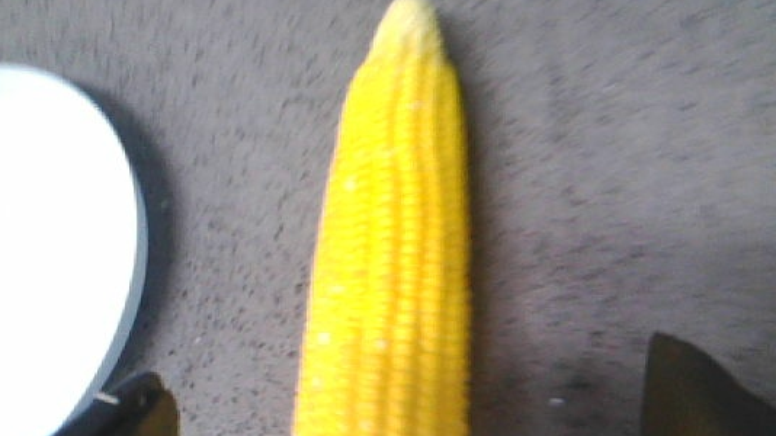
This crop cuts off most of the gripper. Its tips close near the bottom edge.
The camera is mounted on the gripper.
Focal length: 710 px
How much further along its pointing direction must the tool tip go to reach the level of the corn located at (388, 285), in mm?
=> Estimated 87 mm.
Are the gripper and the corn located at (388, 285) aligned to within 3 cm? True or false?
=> True.
